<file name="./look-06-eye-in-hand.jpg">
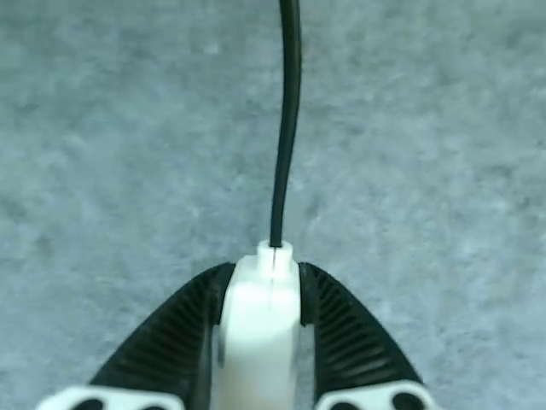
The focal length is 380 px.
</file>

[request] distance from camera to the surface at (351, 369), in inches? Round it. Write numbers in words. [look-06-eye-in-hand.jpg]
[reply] three inches
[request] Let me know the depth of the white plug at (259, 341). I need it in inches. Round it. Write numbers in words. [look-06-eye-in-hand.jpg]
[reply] four inches
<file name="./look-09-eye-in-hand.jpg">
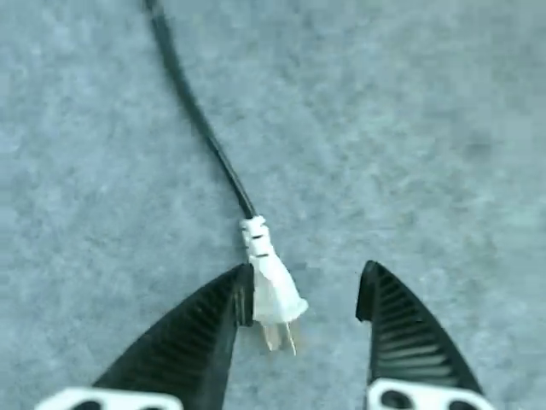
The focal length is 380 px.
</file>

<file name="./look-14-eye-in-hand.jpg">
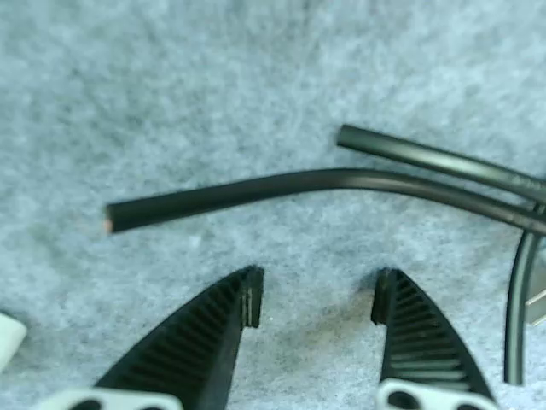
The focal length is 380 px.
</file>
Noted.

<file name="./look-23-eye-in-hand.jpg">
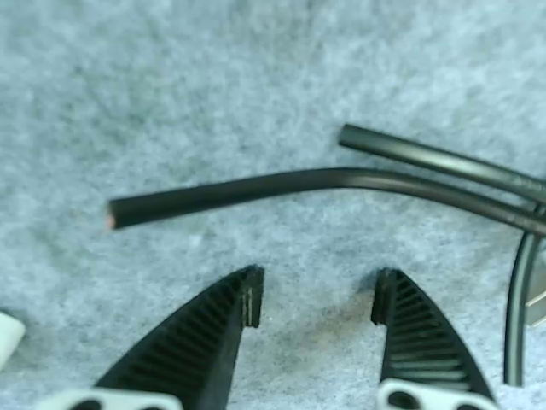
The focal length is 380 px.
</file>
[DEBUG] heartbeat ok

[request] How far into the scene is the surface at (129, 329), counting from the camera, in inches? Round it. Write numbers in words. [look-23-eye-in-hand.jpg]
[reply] seven inches
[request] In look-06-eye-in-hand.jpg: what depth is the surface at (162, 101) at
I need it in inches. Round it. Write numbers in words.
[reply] five inches
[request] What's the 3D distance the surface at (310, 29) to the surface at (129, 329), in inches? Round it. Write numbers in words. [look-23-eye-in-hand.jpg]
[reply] six inches
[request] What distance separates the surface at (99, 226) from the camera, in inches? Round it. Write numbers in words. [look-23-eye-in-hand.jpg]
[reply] six inches
